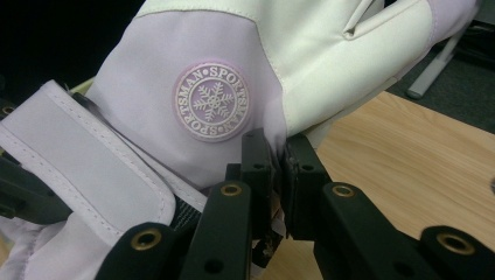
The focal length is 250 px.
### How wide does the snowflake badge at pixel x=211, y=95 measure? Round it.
3 cm

